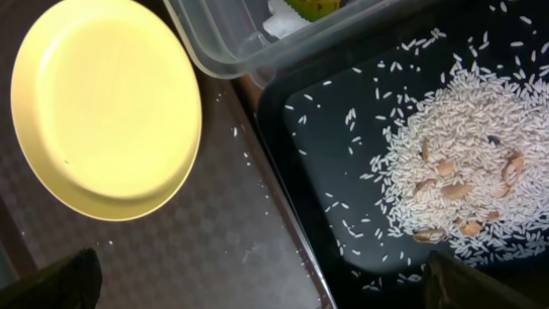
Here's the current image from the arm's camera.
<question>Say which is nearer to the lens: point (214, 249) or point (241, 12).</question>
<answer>point (241, 12)</answer>
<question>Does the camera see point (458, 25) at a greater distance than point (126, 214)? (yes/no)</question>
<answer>no</answer>
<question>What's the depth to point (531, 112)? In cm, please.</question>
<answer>21.4 cm</answer>
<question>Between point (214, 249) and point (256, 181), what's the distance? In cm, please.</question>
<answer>7.4 cm</answer>
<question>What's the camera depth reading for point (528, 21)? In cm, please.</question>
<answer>20.8 cm</answer>
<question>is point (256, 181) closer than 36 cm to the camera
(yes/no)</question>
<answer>yes</answer>
